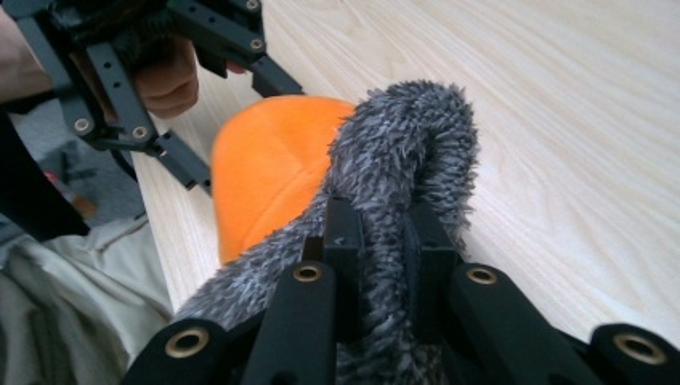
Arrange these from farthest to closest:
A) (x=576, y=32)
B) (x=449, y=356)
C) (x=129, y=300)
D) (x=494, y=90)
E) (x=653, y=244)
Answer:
(x=129, y=300)
(x=576, y=32)
(x=494, y=90)
(x=653, y=244)
(x=449, y=356)

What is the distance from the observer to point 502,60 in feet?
0.990

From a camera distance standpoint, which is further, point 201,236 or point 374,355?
point 201,236

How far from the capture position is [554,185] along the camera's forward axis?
0.767 feet

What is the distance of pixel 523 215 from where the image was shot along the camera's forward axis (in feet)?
0.741

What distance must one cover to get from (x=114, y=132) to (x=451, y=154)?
142 mm

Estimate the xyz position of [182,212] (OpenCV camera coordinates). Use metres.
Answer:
(-0.121, 0.016, 0.267)

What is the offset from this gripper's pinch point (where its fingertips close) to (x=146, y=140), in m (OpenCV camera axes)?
(-0.091, -0.029, 0.035)

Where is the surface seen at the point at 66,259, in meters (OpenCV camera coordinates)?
(-0.281, 0.069, 0.356)

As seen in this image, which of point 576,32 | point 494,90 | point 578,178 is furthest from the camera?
point 576,32

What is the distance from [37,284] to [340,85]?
0.342 meters

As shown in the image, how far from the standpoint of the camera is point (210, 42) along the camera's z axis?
0.566 feet

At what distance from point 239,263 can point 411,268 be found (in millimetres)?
47

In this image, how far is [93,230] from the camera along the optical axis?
41.6cm

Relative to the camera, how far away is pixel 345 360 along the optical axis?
7.4 centimetres

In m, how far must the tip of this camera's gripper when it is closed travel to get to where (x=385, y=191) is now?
0.022

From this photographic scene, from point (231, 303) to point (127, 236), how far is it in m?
0.359

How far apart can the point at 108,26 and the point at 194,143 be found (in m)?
0.152

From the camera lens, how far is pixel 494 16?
334mm

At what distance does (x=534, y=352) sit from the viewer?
5.0 centimetres

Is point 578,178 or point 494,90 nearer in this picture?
point 578,178

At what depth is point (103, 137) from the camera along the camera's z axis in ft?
0.498

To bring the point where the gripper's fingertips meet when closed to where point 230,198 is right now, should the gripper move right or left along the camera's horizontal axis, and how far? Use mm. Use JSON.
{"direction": "left", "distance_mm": 50}

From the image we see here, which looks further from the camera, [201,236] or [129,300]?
[129,300]

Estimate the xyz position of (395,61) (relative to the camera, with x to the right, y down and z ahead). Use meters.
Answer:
(0.051, -0.121, 0.322)

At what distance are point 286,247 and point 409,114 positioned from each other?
0.179 ft

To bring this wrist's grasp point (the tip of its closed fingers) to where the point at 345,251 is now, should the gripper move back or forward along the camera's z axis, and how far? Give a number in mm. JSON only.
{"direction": "back", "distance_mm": 40}
